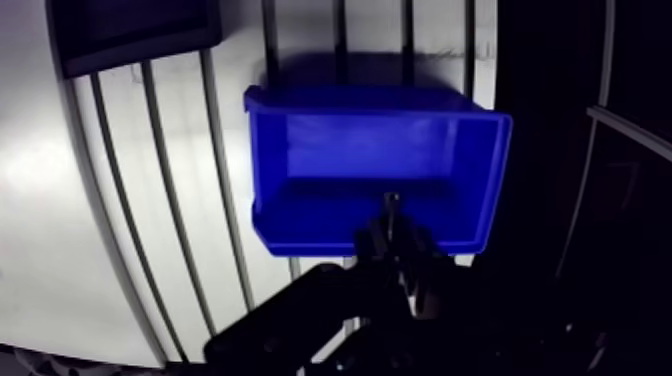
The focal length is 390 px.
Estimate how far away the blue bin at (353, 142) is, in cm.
26.9
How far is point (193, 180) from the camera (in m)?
0.309
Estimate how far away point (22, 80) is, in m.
0.249
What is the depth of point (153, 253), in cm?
34.1
